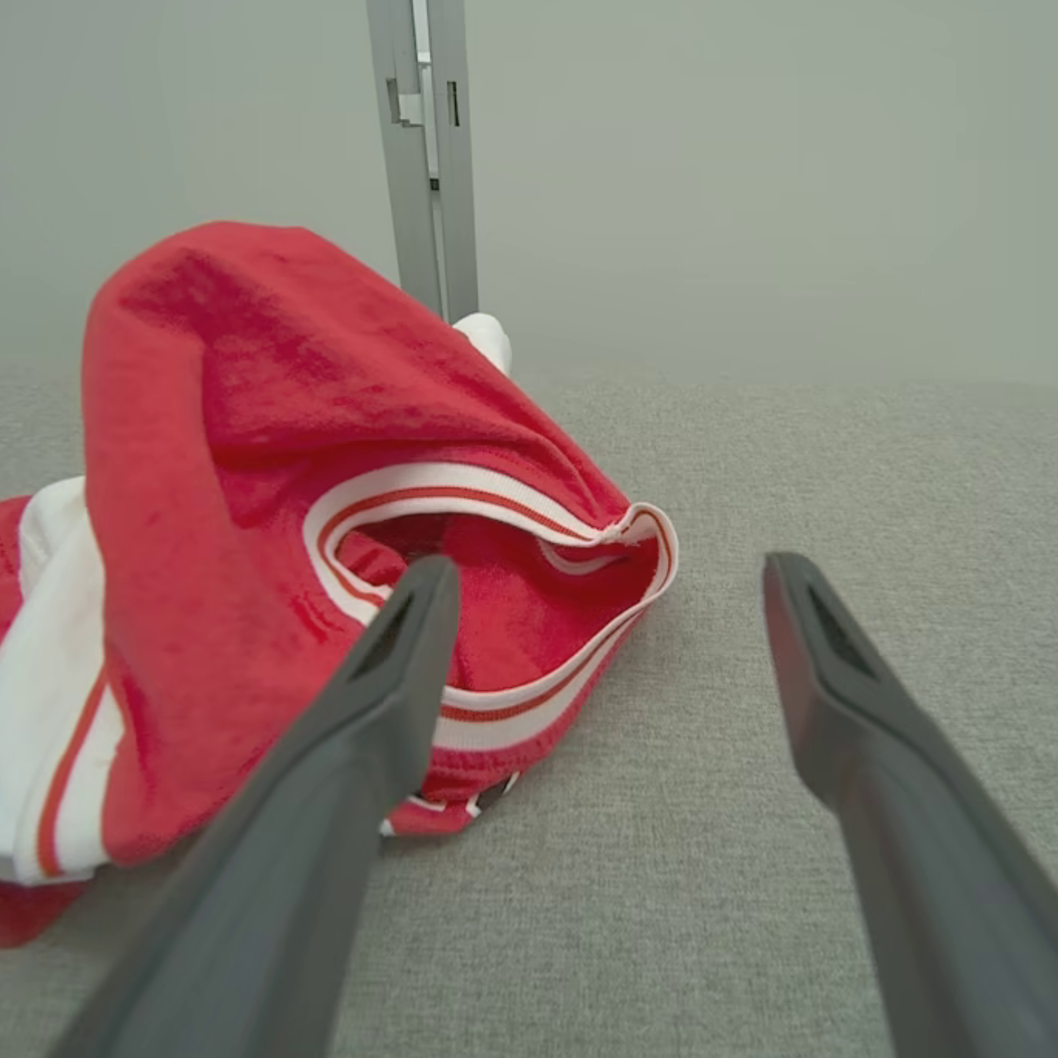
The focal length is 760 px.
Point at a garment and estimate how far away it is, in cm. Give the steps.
Pixel: (316, 444)
Edge pixels: (31, 936), (459, 333)
Apparent size = √((459 − 31)² + (936 − 333)²) = 739 px
Real size ≈ 18.9 cm
Distance = focal length × real size ÷ apparent size = 760 × 18.9 ÷ 739 = 19.4 cm
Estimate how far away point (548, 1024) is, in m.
0.171
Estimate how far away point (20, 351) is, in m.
0.808
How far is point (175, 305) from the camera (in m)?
0.186
